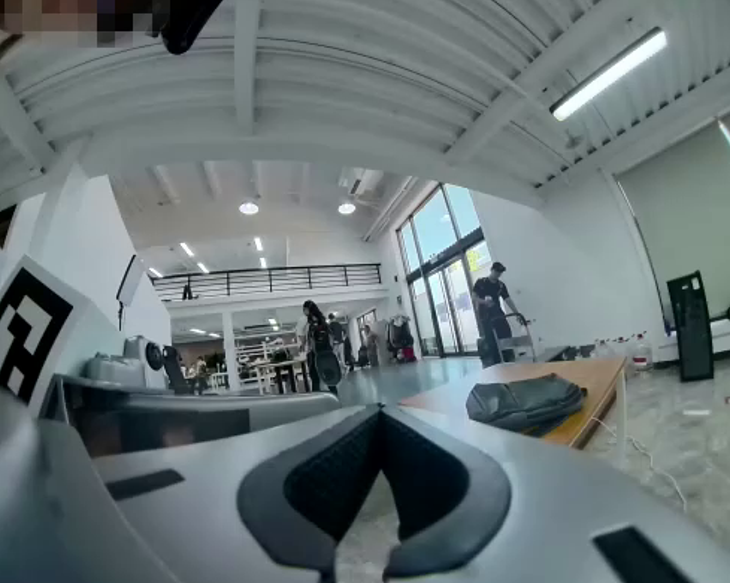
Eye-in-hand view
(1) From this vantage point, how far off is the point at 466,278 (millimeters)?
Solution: Approximately 4991 millimeters
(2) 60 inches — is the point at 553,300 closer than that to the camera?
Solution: No
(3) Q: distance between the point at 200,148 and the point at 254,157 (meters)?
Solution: Approximately 0.423 meters
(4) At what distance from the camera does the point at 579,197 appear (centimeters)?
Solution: Approximately 225.7 centimeters
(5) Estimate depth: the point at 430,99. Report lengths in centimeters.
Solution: Approximately 149.5 centimeters
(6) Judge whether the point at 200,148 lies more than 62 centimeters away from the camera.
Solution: Yes
